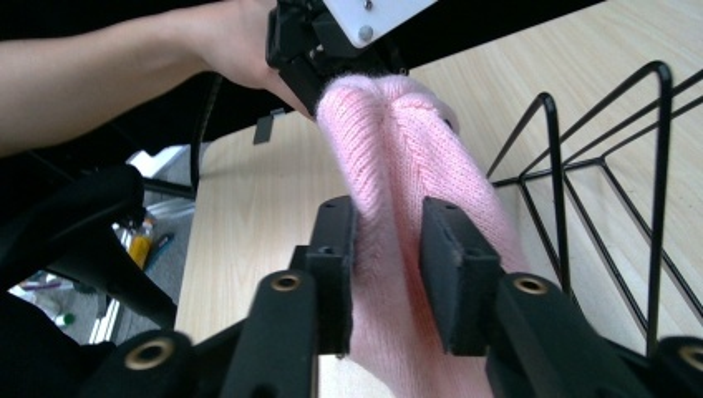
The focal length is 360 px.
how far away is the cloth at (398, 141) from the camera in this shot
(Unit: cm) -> I'd say 13 centimetres.
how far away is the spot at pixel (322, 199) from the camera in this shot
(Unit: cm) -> I'd say 36 centimetres.
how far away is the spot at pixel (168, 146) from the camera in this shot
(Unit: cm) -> I'd say 136 centimetres.
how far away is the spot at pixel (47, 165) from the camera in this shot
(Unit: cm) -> I'd say 110 centimetres.
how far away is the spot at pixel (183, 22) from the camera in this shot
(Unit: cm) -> I'd say 26 centimetres.
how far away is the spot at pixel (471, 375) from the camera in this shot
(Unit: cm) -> I'd say 11 centimetres.
